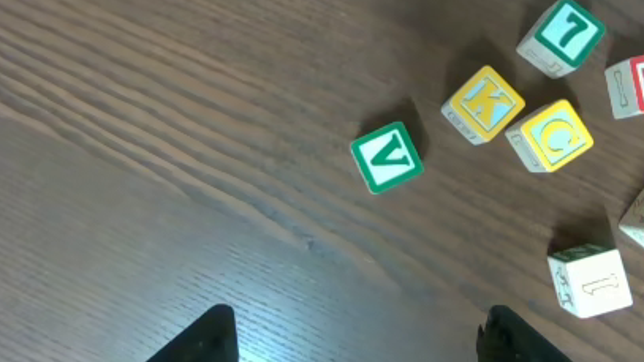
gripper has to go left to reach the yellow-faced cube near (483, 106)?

no

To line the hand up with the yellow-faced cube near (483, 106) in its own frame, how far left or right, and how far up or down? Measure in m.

right 0.068 metres and down 0.025 metres

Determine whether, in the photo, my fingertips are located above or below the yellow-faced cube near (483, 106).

below

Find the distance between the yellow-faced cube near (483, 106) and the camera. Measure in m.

0.271 metres

